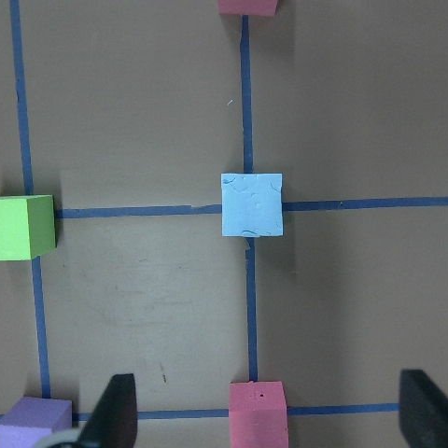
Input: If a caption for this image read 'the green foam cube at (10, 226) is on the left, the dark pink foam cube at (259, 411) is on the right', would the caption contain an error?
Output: No
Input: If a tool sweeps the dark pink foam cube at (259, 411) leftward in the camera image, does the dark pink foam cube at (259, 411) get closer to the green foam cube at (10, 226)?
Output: Yes
